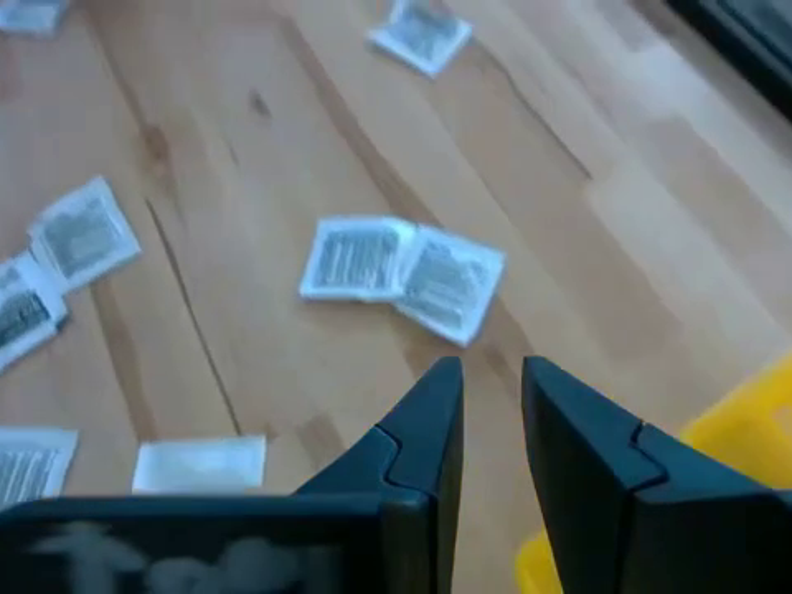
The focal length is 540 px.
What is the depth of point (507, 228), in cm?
29.9
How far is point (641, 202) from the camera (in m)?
0.304
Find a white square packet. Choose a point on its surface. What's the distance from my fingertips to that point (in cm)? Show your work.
Where the fingertips would meet: at (504, 385), depth ≈ 10.9 cm
White square packet: at (83, 240), depth ≈ 29.9 cm
Forward = object depth - fingertip depth = 29.9 - 10.9 = 19.0 cm
Right of the fingertips ≈ -21.8 cm
Down from the fingertips ≈ -4.8 cm
Total distance = √(forward² + right² + down²) = √(19.0² + (-21.8)² + (-4.8)²) = 29.3 cm
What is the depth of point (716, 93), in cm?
33.5
